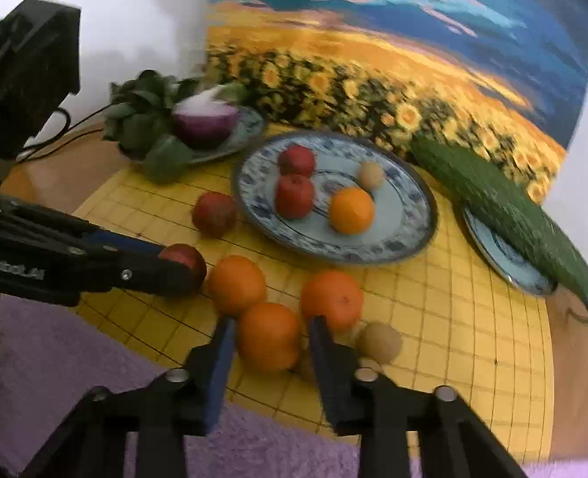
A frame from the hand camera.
[request] Give the depth of the spot at pixel (148, 100) relative to the camera.
[reply] Looks like 19.5 centimetres.
[request] Give the depth of the spot at pixel (476, 108) relative to the camera.
[reply] Looks like 23.0 centimetres.
[request] Give the depth of the spot at pixel (73, 287) relative to the camera.
[reply] Looks like 6.4 centimetres.
[request] Give the depth of the spot at pixel (141, 384) relative to the camera.
[reply] Looks like 11.1 centimetres.
[request] Give the depth of the spot at pixel (236, 153) relative to the camera.
[reply] Looks like 26.6 centimetres.
